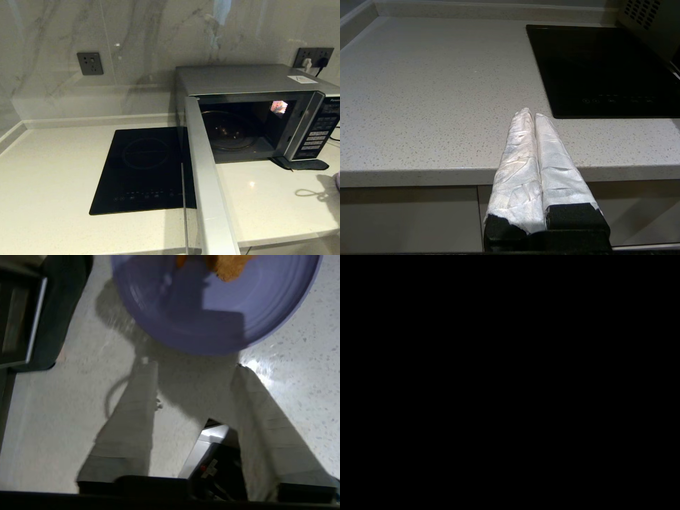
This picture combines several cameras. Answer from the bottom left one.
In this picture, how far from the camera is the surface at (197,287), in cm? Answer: 24.2 cm.
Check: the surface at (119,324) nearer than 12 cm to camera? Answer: No
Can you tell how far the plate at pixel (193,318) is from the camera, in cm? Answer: 24.9 cm, roughly.
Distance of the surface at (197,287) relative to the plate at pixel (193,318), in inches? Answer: Roughly 1.3 in.
